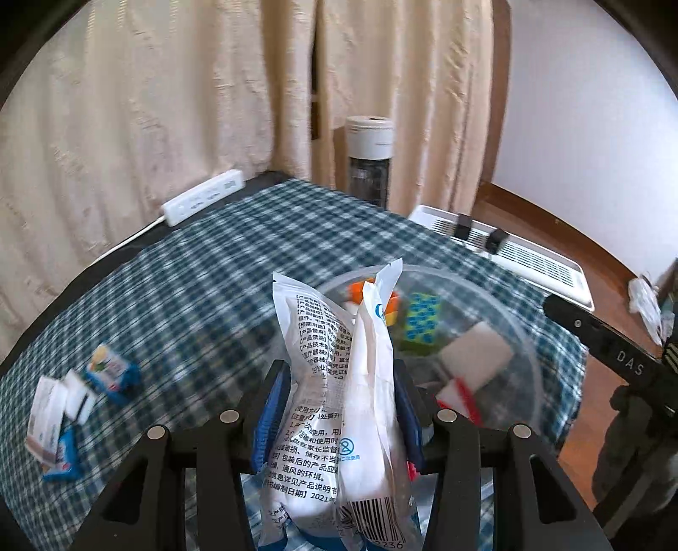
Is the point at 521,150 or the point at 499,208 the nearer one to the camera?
the point at 521,150

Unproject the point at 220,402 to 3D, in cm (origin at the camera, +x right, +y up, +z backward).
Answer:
(-10.5, -9.0, -19.8)

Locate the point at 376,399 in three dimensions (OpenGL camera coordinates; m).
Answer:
(0.012, -0.033, -0.082)

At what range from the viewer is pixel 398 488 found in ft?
0.216

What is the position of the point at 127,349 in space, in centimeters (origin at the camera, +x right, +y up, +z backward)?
(-25.4, -6.1, -23.0)

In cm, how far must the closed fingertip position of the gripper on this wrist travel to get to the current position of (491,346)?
14.4

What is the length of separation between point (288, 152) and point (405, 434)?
1.911ft

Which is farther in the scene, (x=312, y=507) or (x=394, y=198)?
(x=394, y=198)

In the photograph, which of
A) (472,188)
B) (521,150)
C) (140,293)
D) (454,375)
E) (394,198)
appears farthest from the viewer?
(521,150)

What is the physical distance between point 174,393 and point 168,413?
0.022 m

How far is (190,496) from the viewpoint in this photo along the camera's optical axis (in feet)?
0.448

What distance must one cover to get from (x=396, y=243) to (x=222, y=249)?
24.7 centimetres

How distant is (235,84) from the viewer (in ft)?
1.114

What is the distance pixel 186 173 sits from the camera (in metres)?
0.414

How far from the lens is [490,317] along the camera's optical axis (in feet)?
0.766

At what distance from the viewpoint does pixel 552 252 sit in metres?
0.557

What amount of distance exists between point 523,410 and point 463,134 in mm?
1166

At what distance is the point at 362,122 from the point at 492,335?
0.535m

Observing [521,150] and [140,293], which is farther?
[521,150]

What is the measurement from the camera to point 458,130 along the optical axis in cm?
79.6

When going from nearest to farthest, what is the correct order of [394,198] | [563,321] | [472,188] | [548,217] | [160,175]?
1. [563,321]
2. [160,175]
3. [394,198]
4. [472,188]
5. [548,217]

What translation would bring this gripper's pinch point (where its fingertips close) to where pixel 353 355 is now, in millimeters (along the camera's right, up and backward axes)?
(4, 15, 40)

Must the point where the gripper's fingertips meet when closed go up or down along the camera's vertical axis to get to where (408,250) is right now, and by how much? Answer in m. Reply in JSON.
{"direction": "up", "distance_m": 0.098}

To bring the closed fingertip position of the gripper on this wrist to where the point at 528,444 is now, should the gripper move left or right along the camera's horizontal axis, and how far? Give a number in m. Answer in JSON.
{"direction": "right", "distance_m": 0.057}

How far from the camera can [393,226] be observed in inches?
14.66

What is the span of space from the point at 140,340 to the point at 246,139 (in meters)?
0.450

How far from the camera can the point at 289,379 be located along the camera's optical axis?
0.335 feet
